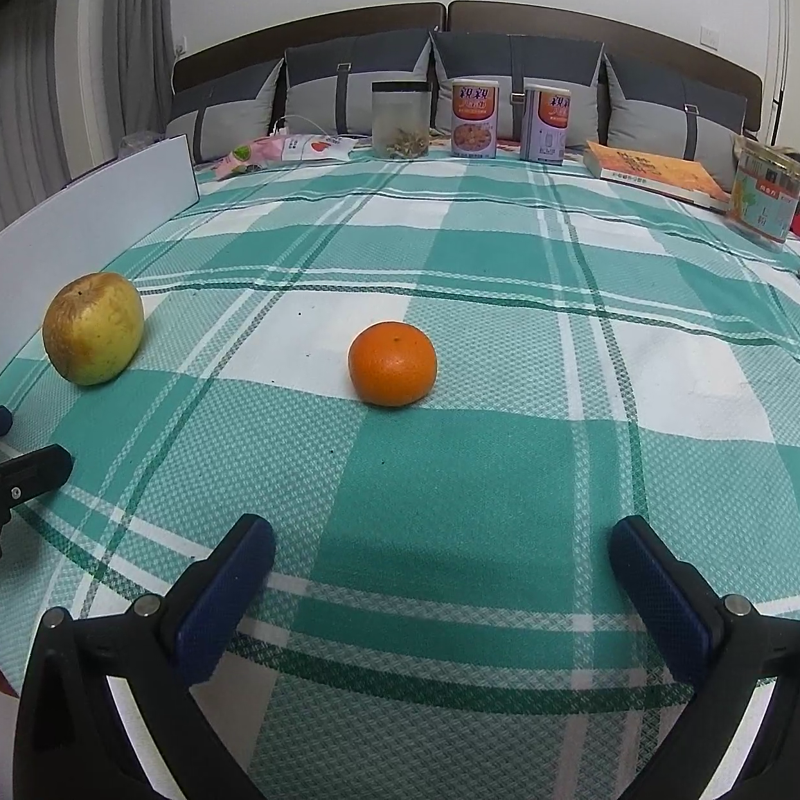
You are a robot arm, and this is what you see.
Query: Quick check: width of the orange at (393,364)?
Result: ~3.2 cm
Query: Which is the more distant of the cans at (477,119) and the orange at (393,364)?
Result: The cans
Query: distance camera the checked cloth at (563,466)
Result: ~12.7 cm
